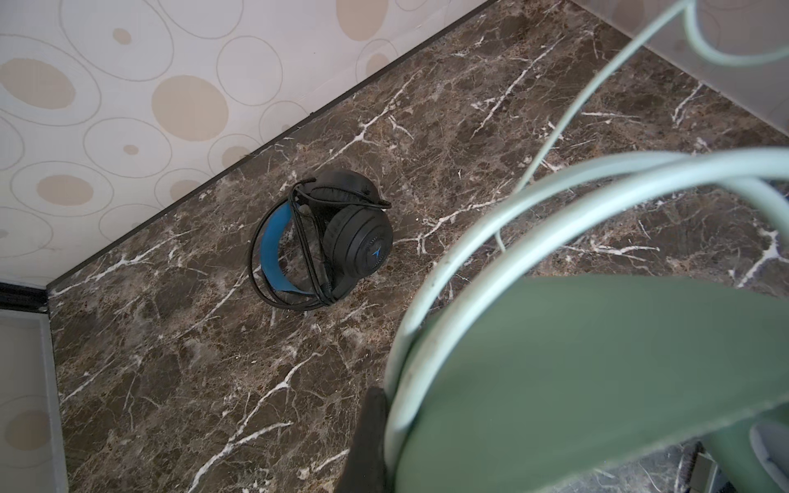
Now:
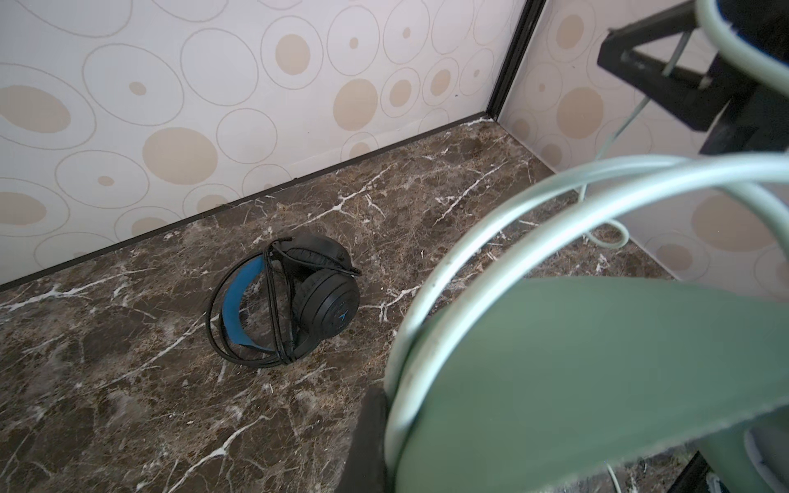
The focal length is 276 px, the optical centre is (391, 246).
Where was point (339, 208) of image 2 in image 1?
[362, 138]
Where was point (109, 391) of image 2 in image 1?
[185, 340]
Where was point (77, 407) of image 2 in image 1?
[164, 354]
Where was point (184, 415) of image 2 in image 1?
[248, 356]
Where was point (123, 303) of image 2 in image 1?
[179, 264]
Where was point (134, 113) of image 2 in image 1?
[129, 67]
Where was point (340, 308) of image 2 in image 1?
[371, 245]
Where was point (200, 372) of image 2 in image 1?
[254, 319]
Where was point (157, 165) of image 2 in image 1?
[171, 123]
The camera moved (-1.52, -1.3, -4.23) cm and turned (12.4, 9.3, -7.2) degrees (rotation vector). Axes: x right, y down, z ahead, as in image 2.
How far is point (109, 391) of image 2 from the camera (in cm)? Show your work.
Match in image 1: (185, 340)
Lens distortion: small, but non-square pixels can throw off triangulation
Depth: about 37.3 cm
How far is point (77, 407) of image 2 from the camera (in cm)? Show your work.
Match in image 1: (164, 354)
Lens distortion: small, but non-square pixels can throw off triangulation
Depth: about 36.2 cm
